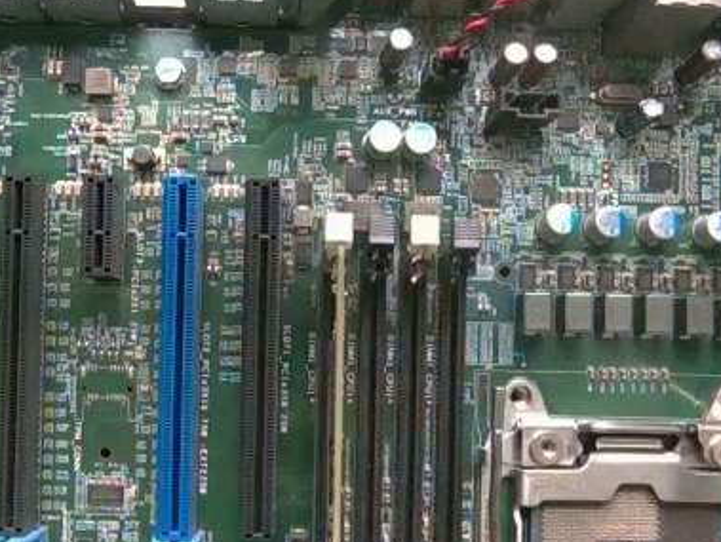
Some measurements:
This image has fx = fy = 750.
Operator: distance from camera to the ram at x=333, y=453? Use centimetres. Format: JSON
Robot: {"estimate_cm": 18.2}
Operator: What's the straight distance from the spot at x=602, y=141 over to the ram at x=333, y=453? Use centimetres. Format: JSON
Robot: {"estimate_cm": 10.9}
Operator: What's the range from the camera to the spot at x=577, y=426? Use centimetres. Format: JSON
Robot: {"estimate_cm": 19.5}
